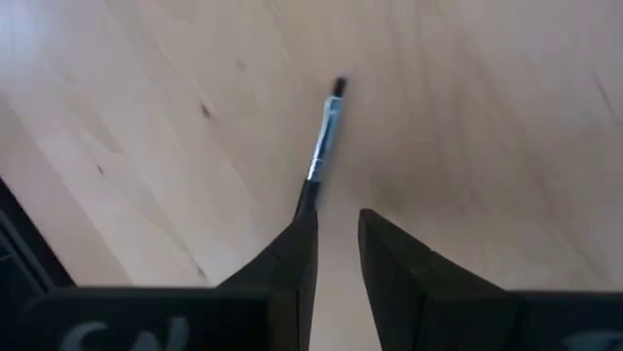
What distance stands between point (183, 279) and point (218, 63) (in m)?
0.093

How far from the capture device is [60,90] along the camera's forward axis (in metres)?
0.138

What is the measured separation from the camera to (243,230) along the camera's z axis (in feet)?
0.404

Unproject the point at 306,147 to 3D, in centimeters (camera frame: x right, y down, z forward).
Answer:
(-0.2, -1.0, 11.1)

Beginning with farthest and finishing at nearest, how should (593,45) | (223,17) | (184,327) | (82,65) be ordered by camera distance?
1. (82,65)
2. (223,17)
3. (593,45)
4. (184,327)

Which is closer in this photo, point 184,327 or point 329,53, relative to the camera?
point 184,327

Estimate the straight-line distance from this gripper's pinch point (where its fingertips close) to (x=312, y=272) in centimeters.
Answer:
2.7

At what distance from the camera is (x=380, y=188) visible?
4.20 inches

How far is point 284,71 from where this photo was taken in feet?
0.349

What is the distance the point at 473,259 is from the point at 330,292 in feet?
0.174

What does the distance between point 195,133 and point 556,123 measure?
119mm

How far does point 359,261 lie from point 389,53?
7.2 centimetres

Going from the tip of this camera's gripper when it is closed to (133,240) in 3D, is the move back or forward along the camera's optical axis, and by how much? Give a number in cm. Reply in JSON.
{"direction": "forward", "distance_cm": 3.4}

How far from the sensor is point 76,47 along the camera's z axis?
5.10 inches

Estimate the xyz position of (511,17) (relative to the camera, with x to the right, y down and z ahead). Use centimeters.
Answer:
(5.4, -4.3, 8.4)

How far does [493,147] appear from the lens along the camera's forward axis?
0.306ft

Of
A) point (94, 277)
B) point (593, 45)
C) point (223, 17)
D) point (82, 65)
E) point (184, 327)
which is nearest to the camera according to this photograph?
point (184, 327)

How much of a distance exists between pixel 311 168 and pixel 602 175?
85 mm

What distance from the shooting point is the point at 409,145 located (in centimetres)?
10.0

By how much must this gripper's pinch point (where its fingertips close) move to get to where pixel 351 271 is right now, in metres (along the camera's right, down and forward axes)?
(0.005, 0.017, 0.009)

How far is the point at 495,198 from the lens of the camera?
0.316 ft

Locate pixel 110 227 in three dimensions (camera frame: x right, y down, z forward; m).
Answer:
(-0.093, 0.024, 0.145)

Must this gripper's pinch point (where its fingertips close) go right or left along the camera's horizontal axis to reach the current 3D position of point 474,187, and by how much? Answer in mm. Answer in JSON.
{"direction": "right", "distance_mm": 40}

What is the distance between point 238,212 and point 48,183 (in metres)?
0.106

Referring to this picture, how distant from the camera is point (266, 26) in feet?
0.342

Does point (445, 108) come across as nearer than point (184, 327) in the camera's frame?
No

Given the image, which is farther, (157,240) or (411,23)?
(157,240)
